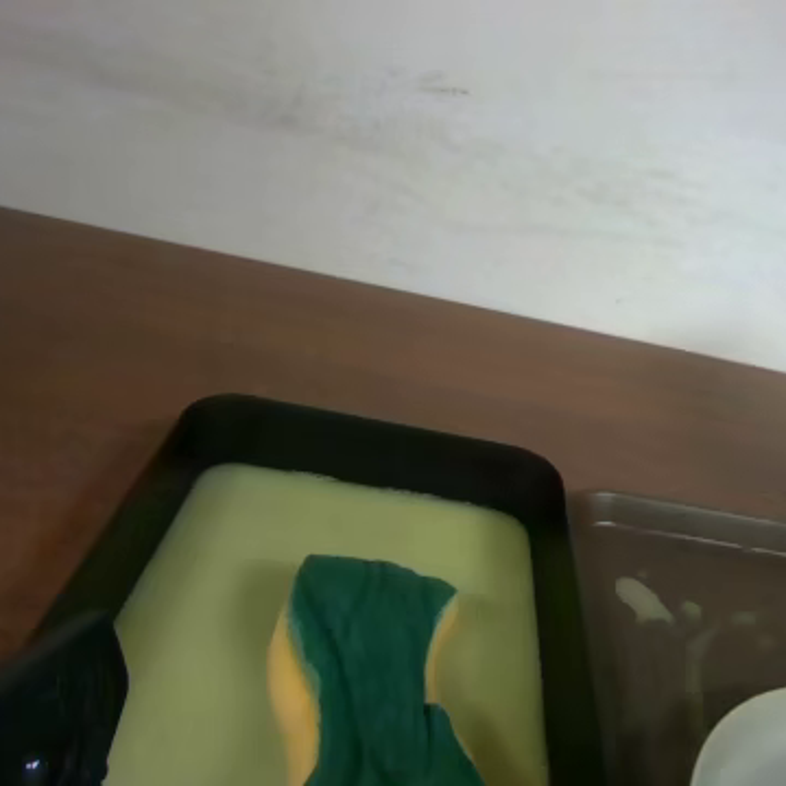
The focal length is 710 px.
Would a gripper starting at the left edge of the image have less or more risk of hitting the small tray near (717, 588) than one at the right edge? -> less
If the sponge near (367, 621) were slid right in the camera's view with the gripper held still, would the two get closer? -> yes
